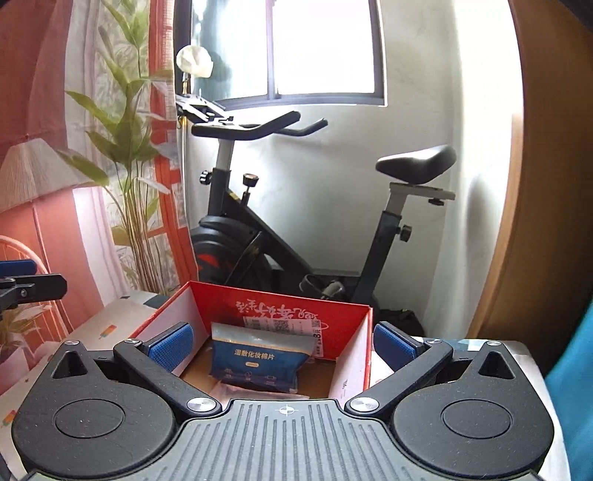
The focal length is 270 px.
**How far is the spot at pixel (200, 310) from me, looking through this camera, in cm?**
Approximately 47.5 centimeters.

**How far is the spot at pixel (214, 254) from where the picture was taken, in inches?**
The camera is 40.4 inches from the spot at pixel (214, 254).

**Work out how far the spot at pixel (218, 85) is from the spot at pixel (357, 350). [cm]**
Straight line: 140.8 centimeters.

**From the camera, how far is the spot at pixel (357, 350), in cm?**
Approximately 34.8 centimeters.

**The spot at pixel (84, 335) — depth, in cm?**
The depth is 49.1 centimeters.

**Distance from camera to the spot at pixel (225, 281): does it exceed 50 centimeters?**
yes

